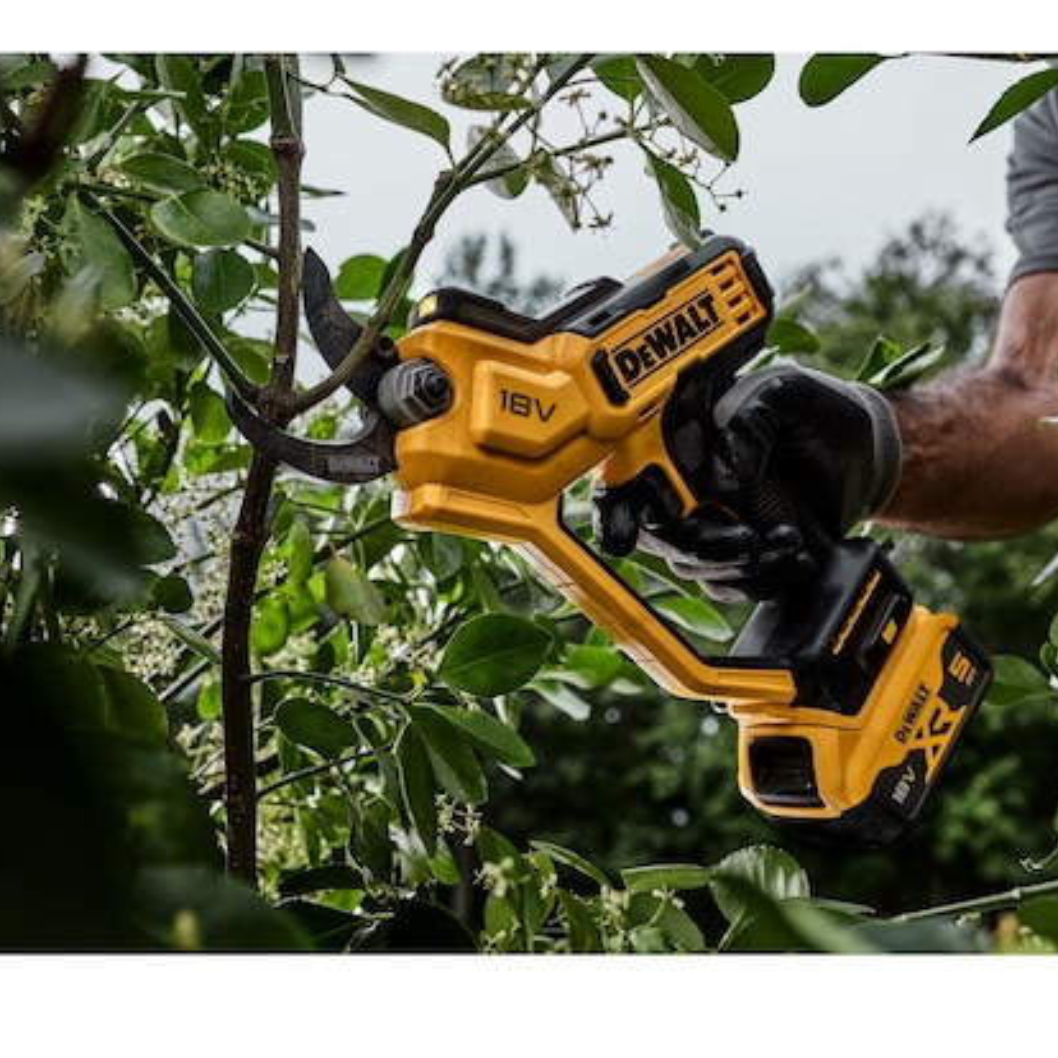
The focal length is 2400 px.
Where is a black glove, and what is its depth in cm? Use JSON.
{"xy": [762, 484], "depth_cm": 111.1}
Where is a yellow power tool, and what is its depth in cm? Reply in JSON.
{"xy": [614, 422], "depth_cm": 100.6}
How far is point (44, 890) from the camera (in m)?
0.482
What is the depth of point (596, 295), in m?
1.022
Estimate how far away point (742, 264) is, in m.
1.073
